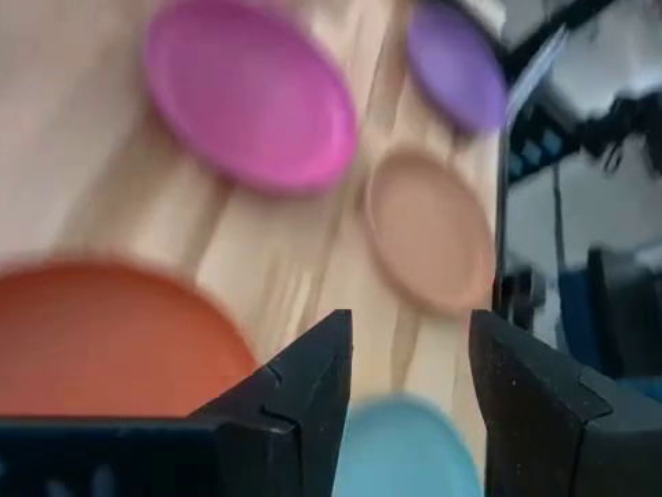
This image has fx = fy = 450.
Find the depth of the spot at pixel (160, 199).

roughly 13.3 in

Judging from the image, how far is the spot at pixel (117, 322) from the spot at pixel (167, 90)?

roughly 7.3 in

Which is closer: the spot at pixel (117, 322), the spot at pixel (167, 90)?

the spot at pixel (117, 322)

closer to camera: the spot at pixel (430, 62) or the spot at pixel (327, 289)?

the spot at pixel (327, 289)

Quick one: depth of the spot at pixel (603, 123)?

roughly 30.5 in

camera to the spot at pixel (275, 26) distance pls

roughly 17.5 in

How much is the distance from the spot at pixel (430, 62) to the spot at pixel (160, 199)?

roughly 17.5 in

